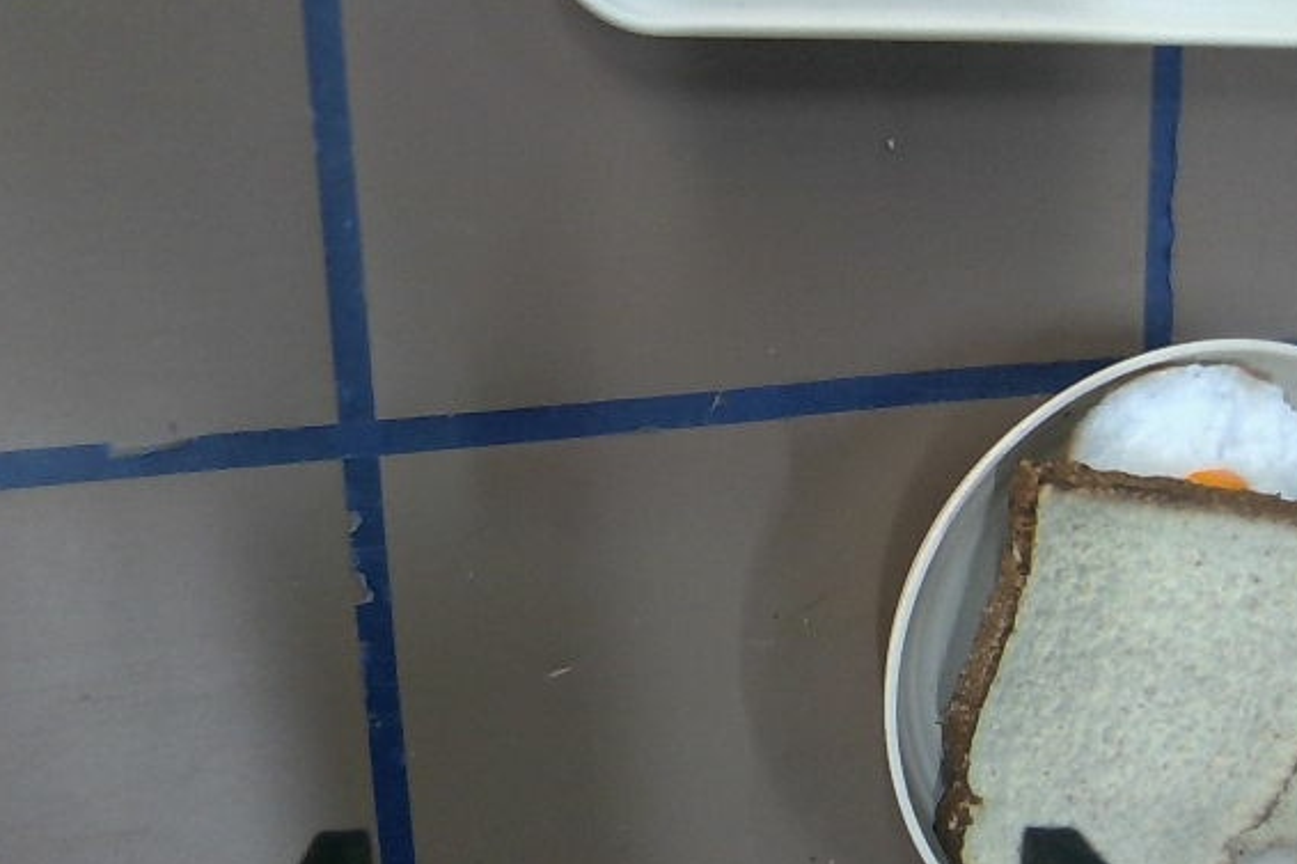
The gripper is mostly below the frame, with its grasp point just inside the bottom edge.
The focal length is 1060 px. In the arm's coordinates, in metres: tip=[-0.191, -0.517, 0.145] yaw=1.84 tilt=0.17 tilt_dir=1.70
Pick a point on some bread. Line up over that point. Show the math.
Bread: pixel (1140, 702)
Where the gripper would land: (562, 605)
Offset right in the picture ≈ 0.161 m
Offset up in the picture ≈ -0.030 m
Picture right, in the arm's axes = (cos(yaw), sin(yaw)) = (cos(1.84), sin(1.84)) = (-0.266, 0.964)
Picture up, in the arm's axes = (-sin(yaw), cos(yaw)) = (-0.964, -0.266)
Move = offset right × picture right + offset up × picture up = 0.161 × (-0.266, 0.964) + (-0.030) × (-0.964, -0.266) = (-0.014, 0.163) m
New position = tip + move = (-0.191, -0.517) + (-0.014, 0.163) = (-0.205, -0.354) m
Distance to move = √((-0.014)² + 0.163²) = 0.164 m
Lined up before moving (within 0.02 m)? 0.164 ≥ 0.02, so no
